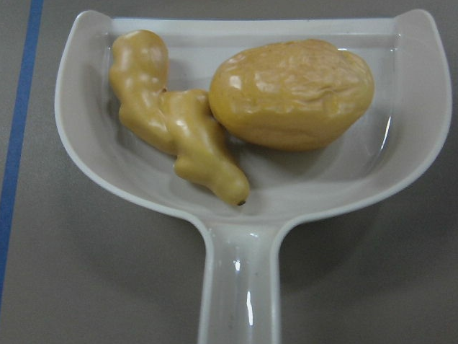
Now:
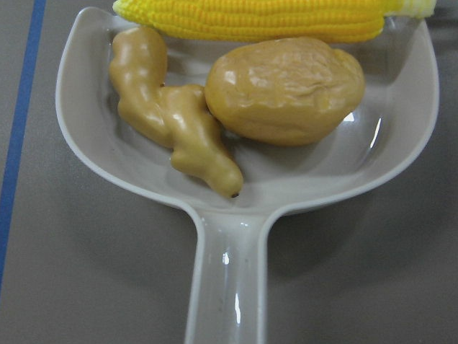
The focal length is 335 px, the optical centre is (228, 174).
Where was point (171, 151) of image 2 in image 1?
[175, 157]
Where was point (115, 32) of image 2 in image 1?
[115, 35]
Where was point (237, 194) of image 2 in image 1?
[243, 202]
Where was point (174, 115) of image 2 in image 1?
[178, 122]
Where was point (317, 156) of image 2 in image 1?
[324, 161]
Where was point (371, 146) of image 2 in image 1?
[380, 150]
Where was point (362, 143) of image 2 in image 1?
[371, 146]
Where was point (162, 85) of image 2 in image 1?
[164, 90]
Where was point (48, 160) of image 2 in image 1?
[48, 169]
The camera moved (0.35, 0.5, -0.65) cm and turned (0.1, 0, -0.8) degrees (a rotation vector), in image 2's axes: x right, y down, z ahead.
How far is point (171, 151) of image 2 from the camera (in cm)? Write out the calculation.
Same point in image 1: (175, 157)
Lens distortion: small
Corrected for the turn = (175, 157) rotated by (-0.1, 0, 0.8) degrees = (175, 157)
Shift in y = 157 − 151 = 6 px, too small to triangulate
Depth ≈ 23.0 cm
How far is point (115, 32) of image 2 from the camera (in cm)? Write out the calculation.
Same point in image 1: (115, 35)
Lens distortion: small
Corrected for the turn = (115, 35) rotated by (-0.1, 0, 0.8) degrees = (117, 34)
Shift in x = 117 − 115 = 2 px, too small to triangulate
Depth ≈ 25.7 cm
